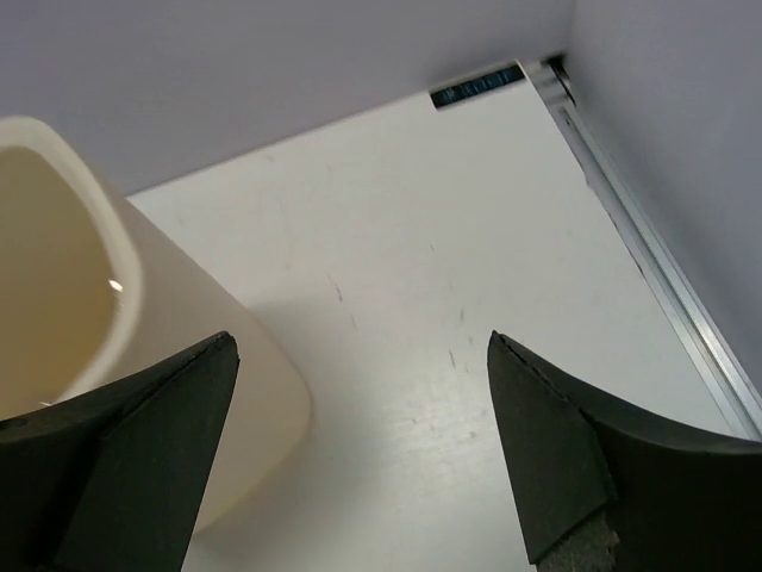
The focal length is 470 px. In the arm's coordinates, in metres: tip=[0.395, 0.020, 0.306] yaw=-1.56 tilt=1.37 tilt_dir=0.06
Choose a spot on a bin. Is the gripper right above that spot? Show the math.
Bin: pixel (72, 298)
Where the gripper would land: (449, 463)
Error right in the image ~ -0.278 m
Error up in the image ~ 0.111 m
Image right, in the arm's axes = (cos(yaw), sin(yaw)) = (cos(-1.56), sin(-1.56)) = (0.011, -1.000)
Image up, in the arm's axes = (-sin(yaw), cos(yaw)) = (1.000, 0.011)
Move = error right * image right + error up * image up = -0.278 * (0.011, -1.000) + 0.111 * (1.000, 0.011) = (0.108, 0.279) m
Goal = tip + move = (0.395, 0.020) + (0.108, 0.279) = (0.503, 0.299) m
Length of the move = sqrt(0.108**2 + 0.279**2) = 0.299 m
Lined up (within 0.02 m)? 0.299 >= 0.02, so no
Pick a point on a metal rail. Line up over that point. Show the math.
Metal rail: pixel (649, 262)
Where the gripper would land: (449, 463)
Error right in the image ~ 0.198 m
Error up in the image ~ 0.174 m
Image right, in the arm's axes = (cos(yaw), sin(yaw)) = (cos(-1.56), sin(-1.56)) = (0.011, -1.000)
Image up, in the arm's axes = (-sin(yaw), cos(yaw)) = (1.000, 0.011)
Move = error right * image right + error up * image up = 0.198 * (0.011, -1.000) + 0.174 * (1.000, 0.011) = (0.176, -0.196) m
Goal = tip + move = (0.395, 0.020) + (0.176, -0.196) = (0.571, -0.176) m
Length of the move = sqrt(0.176**2 + (-0.196)**2) = 0.263 m
Already lined up (within 0.02 m)? 0.263 >= 0.02, so no
